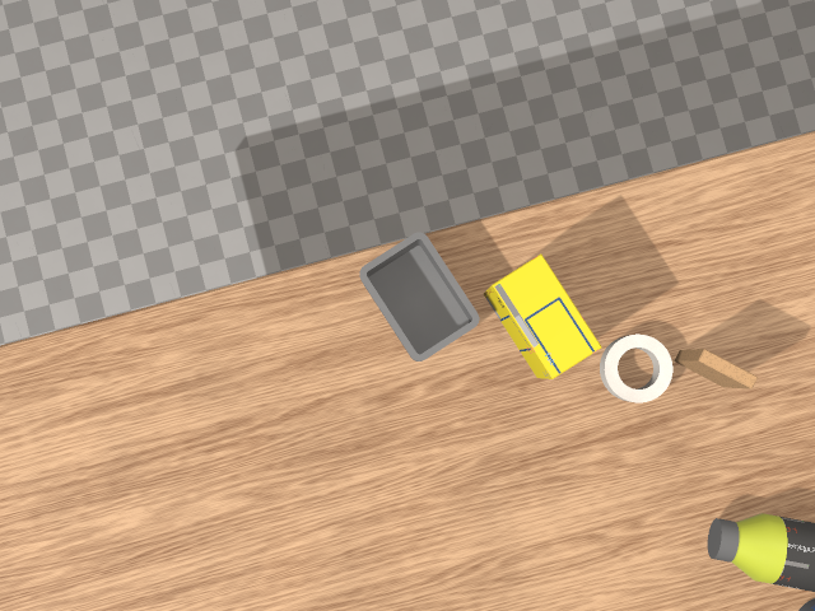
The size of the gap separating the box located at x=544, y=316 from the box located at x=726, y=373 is 7 centimeters.
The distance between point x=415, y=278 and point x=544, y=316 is 12 centimeters.
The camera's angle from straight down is 4°.
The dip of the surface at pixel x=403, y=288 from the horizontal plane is 0°.
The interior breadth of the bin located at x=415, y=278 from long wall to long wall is 5 centimeters.
